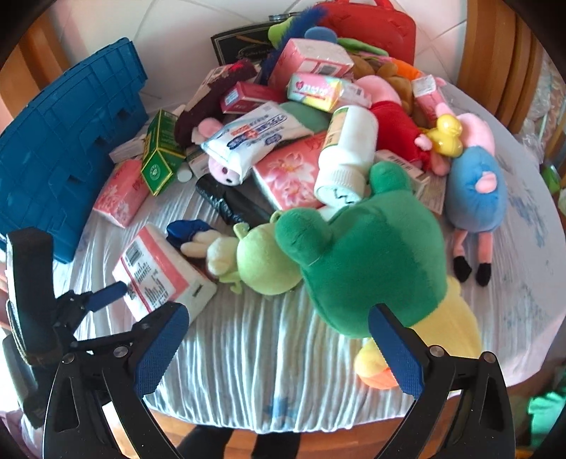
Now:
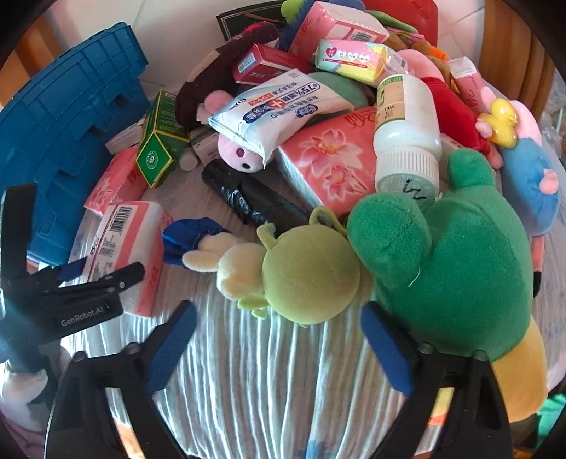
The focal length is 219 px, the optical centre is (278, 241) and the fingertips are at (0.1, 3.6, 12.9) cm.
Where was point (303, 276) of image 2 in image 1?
[265, 260]
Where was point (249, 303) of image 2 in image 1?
[227, 277]
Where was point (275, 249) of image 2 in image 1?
[244, 240]
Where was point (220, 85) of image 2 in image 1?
[211, 114]
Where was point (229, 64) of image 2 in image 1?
[218, 97]
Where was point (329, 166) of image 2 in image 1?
[288, 181]
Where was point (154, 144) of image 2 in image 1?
[156, 159]
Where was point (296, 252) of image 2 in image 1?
[259, 243]
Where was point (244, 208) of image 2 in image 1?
[227, 212]
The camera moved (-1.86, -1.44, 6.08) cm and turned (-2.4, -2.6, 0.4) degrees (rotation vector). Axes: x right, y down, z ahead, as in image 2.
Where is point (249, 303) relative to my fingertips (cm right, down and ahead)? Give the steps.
Same point in image 1: (227, 277)
Lens distortion: small
With the camera's turn undone = (227, 277) rotated by (2.4, 2.6, -0.4) degrees = (238, 268)
Shift in y = 268 − 303 = -35 px
Pixels from centre = 268 − 241 = 27 px
Depth = (focal length × move down − pixels from centre × move ahead) ÷ shift = (219 × (-1.44) − 27 × 6.08) ÷ (-35) = (-315.36 − 164.16) ÷ (-35) = -479.52 ÷ (-35) = 13.7 cm
Right of the camera = (x − centre x) × depth ÷ focal length = (249 − 278) × 13.7 ÷ 219 = -1.8 cm
Down from the camera = (y − centre y) × depth ÷ focal length = (303 − 241) × 13.7 ÷ 219 = 3.9 cm
Offset = (right, down, depth) − fingertips = (-1.8, 3.9, 13.7) − (0.1, 3.6, 12.9) = (-1.9, 0.3, 0.8) cm
Between the fingers? maybe
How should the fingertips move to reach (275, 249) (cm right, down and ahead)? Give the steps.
Same point in image 1: (244, 240)
Lens distortion: small
With the camera's turn undone = (244, 240) rotated by (2.4, 2.6, -0.4) degrees = (254, 231)
Shift in x = 254 − 275 = -21 px
Pixels from centre = 254 − 278 = -24 px
Depth = (focal length × move right − pixels from centre × move ahead) ÷ shift = (219 × (-1.86) − (-24) × 6.08) ÷ (-21) = (-407.34 − (-145.92)) ÷ (-21) = -261.42 ÷ (-21) = 12.4 cm
Right of the camera = (x − centre x) × depth ÷ focal length = (275 − 278) × 12.4 ÷ 219 = -0.2 cm
Down from the camera = (y − centre y) × depth ÷ focal length = (249 − 241) × 12.4 ÷ 219 = 0.5 cm
Offset = (right, down, depth) − fingertips = (-0.2, 0.5, 12.4) − (0.1, 3.6, 12.9) = (-0.3, -3.1, -0.5) cm
Between the fingers? no
